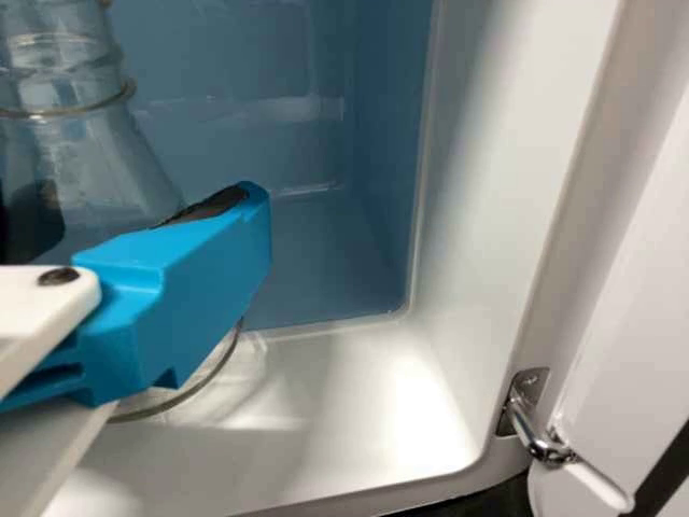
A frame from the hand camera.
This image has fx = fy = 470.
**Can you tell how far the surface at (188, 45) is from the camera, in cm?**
Around 27.0 centimeters.

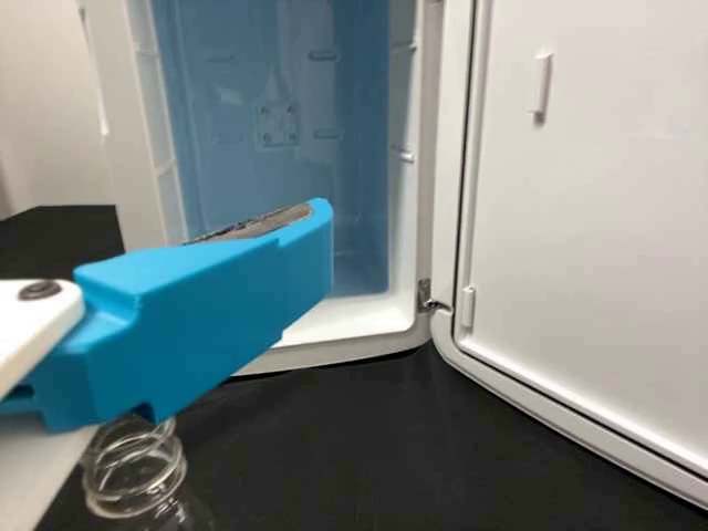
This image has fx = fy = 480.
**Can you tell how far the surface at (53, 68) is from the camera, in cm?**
Around 103.7 centimeters.

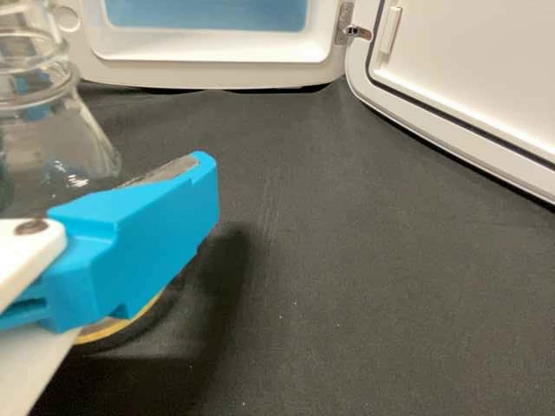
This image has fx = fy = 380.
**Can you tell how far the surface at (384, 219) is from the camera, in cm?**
Around 23.7 centimeters.

